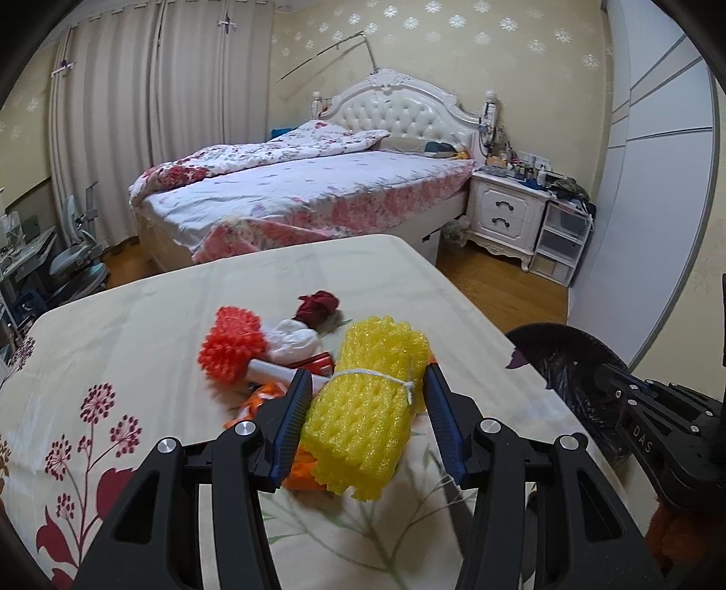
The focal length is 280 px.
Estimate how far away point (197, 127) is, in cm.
194.2
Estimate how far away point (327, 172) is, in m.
1.02
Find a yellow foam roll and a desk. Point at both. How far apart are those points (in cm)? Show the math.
Yellow foam roll: at (370, 404), depth ≈ 9.8 cm
Desk: at (136, 317), depth ≈ 27.4 cm
Difference in the image plane ≈ 30.5 cm
Depth difference = 27.4 − 9.8 = 17.6 cm
Distance = √(difference in the image plane² + depth difference²) = √(30.5² + 17.6²) = 35.2 cm
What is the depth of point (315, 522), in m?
0.13
